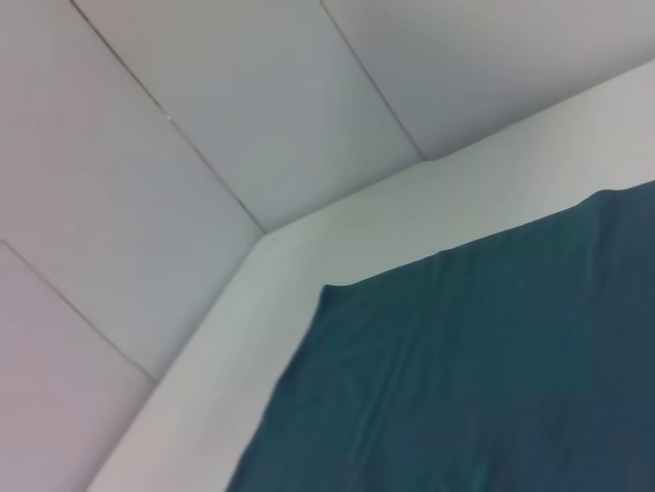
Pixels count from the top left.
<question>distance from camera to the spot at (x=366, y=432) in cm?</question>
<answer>The spot at (x=366, y=432) has a depth from the camera of 56.0 centimetres.</answer>
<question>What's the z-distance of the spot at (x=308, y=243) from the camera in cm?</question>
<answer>From the lens, the spot at (x=308, y=243) is about 105.7 centimetres away.</answer>
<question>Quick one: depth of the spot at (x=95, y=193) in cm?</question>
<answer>Relative to the camera, the spot at (x=95, y=193) sits at a depth of 102.2 centimetres.</answer>
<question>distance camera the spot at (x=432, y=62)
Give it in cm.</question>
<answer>Along the camera's viewing axis, the spot at (x=432, y=62) is 91.9 centimetres out.</answer>
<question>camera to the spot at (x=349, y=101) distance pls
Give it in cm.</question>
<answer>The scene depth at the spot at (x=349, y=101) is 101.4 centimetres.</answer>
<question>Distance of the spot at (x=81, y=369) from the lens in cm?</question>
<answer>The photo places the spot at (x=81, y=369) at a depth of 92.0 centimetres.</answer>
